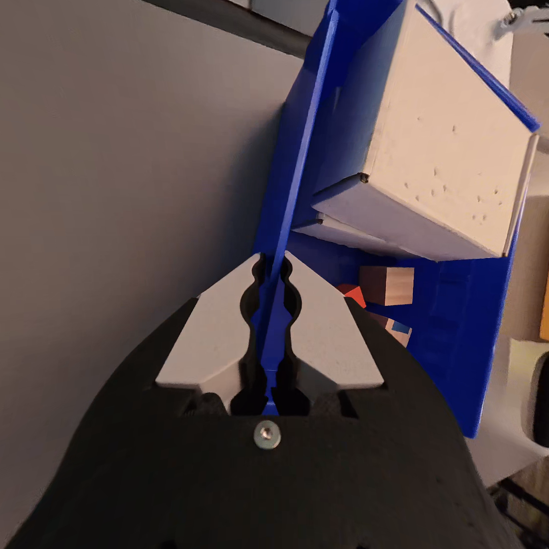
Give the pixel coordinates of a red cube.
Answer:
[355, 294]

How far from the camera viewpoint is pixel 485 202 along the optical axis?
158 millimetres

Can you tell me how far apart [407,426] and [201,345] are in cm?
6.0

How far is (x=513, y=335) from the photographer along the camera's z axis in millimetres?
398

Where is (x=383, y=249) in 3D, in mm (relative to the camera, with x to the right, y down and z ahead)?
(110, -25, 231)

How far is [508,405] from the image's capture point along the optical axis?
406 mm

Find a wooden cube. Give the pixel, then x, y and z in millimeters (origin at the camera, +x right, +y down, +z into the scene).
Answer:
(389, 285), at (113, 11, 226)

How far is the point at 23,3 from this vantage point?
15.1 centimetres

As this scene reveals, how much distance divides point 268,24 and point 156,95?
128mm

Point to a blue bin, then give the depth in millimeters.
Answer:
[300, 166], 123 millimeters

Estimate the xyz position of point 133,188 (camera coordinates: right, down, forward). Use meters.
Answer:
(-0.111, -0.068, 0.181)

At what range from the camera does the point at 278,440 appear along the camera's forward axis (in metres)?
0.050

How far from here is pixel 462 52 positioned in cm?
15.5

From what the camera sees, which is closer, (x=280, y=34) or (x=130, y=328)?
(x=130, y=328)

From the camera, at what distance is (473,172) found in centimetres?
15.0

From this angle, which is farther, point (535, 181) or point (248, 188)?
point (535, 181)

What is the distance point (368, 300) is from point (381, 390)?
19.9 centimetres

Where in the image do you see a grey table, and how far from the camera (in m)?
[119, 178], 0.177 m

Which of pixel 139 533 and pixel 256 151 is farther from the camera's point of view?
pixel 256 151

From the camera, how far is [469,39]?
0.961 ft

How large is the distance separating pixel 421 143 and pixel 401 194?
0.032 m

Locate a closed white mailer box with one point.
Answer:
[439, 142]
